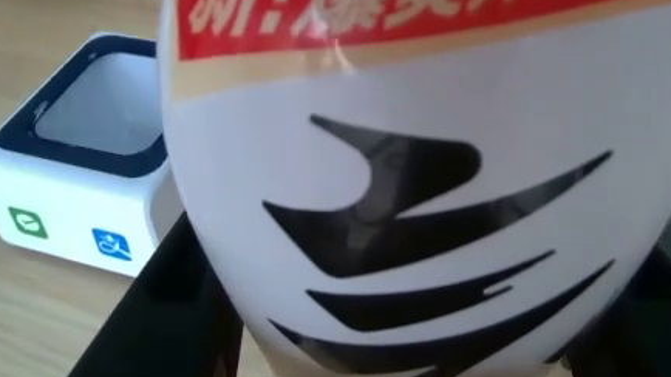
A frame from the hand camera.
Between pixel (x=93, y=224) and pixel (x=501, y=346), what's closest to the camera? pixel (x=501, y=346)
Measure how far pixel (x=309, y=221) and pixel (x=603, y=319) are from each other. 0.051 m
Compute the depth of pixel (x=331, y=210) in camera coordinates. 0.062 m
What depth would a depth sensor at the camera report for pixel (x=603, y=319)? 0.079 m
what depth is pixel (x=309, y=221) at 0.064 m
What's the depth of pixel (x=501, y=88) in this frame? 0.053 m
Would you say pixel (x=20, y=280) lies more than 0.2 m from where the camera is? yes
